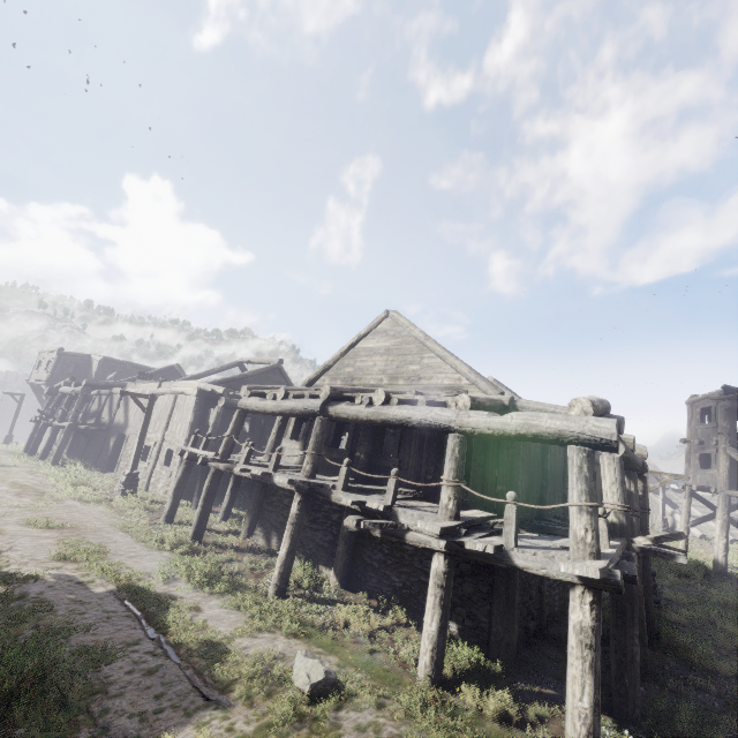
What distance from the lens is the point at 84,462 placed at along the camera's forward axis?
24.4 meters

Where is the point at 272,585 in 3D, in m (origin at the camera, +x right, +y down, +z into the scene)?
(-2.42, 5.43, 9.27)

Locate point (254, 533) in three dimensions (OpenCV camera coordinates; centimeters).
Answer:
(-429, 614, 1380)

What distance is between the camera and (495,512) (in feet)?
29.2

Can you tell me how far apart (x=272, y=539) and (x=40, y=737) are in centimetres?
893

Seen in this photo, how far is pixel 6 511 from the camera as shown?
1197 cm

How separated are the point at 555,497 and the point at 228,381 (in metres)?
17.1

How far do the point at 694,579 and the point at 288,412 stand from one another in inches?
840

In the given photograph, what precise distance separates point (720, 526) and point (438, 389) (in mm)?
21487

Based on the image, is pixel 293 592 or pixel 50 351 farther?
pixel 50 351

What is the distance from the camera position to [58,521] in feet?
37.0

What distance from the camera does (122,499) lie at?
600 inches

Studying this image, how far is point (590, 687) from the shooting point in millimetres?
5203

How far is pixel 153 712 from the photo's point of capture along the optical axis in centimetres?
488

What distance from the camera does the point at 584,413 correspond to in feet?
22.0

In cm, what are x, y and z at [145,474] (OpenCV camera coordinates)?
(-1187, 561, 1962)

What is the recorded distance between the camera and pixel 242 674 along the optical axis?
582 centimetres

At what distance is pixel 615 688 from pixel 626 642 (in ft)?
2.73

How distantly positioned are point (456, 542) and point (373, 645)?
11.0ft

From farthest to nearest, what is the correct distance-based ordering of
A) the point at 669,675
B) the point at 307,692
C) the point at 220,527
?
1. the point at 220,527
2. the point at 669,675
3. the point at 307,692

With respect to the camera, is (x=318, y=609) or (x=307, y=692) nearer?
(x=307, y=692)

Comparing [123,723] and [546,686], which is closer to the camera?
[123,723]

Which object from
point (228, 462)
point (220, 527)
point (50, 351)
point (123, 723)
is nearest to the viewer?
point (123, 723)
